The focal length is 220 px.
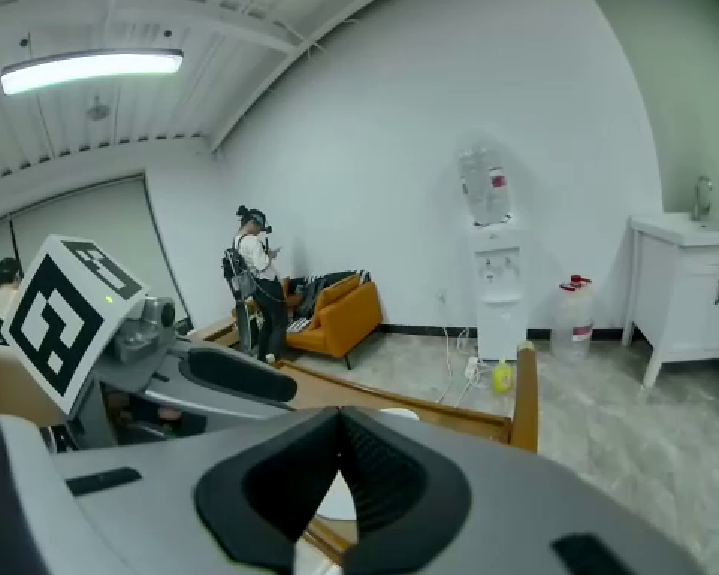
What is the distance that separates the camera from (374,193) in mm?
1705

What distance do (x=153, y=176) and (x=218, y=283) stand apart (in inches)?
62.93

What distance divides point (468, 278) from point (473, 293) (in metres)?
0.11

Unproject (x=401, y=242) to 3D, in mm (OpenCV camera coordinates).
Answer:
(324, -346, 1727)

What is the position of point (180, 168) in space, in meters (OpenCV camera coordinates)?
(-2.251, -1.575, 2.217)

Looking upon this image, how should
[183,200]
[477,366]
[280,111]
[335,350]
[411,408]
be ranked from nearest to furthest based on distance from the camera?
[411,408]
[477,366]
[335,350]
[280,111]
[183,200]

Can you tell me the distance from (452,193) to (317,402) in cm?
146.5

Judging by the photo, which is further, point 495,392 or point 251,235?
point 251,235

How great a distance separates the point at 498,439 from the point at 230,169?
11.417ft

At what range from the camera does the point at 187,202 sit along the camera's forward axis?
2.33 metres

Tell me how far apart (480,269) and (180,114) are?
129.21 inches

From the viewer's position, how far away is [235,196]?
2677mm

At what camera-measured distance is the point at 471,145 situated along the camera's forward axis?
1094 millimetres

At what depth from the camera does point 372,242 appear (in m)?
1.86

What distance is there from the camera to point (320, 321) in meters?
1.55

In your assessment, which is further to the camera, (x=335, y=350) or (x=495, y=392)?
(x=335, y=350)

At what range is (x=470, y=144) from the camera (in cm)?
111.0

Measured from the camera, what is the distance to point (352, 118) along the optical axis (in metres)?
1.57

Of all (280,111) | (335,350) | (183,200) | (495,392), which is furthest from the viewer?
(183,200)

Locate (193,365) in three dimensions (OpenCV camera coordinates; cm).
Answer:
(-12.8, 5.9, 14.2)

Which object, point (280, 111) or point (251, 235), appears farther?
point (280, 111)

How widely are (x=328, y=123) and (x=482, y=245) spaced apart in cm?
157.3

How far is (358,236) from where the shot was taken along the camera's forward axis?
6.313 ft
